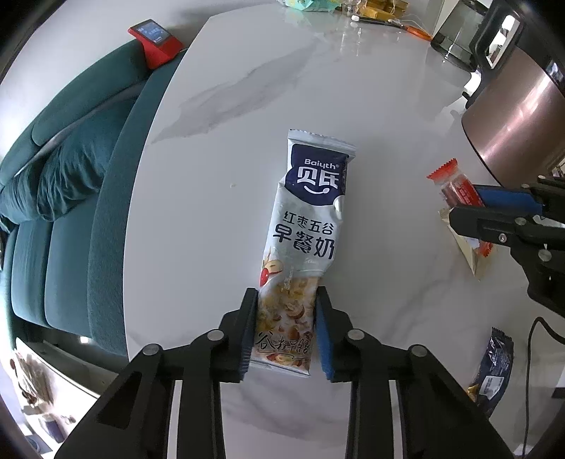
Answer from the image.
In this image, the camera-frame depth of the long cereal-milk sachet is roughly 120 millimetres.
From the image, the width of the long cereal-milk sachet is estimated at 39 millimetres.
